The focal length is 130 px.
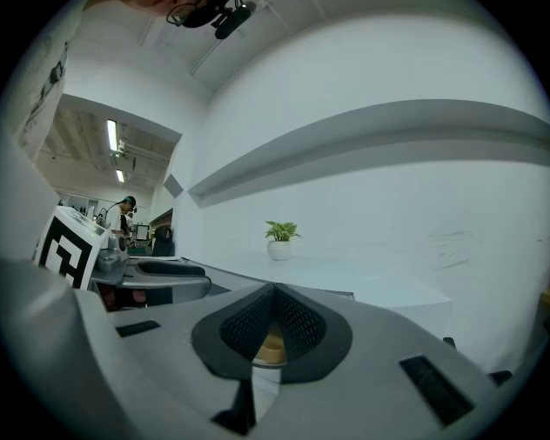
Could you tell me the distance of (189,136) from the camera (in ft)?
3.806

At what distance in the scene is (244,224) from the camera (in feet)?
2.594

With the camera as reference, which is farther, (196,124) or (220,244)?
(196,124)

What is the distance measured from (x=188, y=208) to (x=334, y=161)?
1.269 meters

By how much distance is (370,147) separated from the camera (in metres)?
0.424

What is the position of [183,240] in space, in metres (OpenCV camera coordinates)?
(-0.847, 0.191, 1.068)

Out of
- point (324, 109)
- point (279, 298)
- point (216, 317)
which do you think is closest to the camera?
point (216, 317)

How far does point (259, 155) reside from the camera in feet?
2.075

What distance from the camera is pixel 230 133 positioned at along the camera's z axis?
30.20 inches

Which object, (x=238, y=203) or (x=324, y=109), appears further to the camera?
(x=238, y=203)

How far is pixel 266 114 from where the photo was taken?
0.574 meters

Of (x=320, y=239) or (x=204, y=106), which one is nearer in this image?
(x=320, y=239)

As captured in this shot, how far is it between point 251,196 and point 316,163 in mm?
413

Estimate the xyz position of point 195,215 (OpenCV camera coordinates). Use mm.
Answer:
(-780, -46, 1176)

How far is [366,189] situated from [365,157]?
0.134 m

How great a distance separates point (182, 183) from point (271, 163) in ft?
3.162

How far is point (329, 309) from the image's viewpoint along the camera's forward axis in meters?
0.062

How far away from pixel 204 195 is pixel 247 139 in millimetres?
819

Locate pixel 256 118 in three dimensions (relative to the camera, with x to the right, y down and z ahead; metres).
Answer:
(-0.104, -0.564, 0.620)

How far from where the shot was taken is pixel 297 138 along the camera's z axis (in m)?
0.503

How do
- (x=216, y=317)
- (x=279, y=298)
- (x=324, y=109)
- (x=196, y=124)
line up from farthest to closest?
(x=196, y=124), (x=324, y=109), (x=279, y=298), (x=216, y=317)

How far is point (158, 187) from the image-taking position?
9.930ft

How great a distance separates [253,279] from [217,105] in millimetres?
1768
